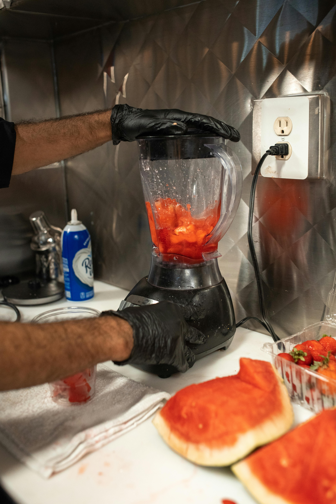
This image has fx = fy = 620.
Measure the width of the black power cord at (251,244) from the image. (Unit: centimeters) ~0.8 cm
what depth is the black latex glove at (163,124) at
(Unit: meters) ~0.913 m
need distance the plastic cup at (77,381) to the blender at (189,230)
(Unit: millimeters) ~282 mm
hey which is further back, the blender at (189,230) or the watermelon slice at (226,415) The blender
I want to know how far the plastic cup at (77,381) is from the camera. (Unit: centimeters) ~83.3 cm
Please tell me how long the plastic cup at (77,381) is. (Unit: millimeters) ~132 mm
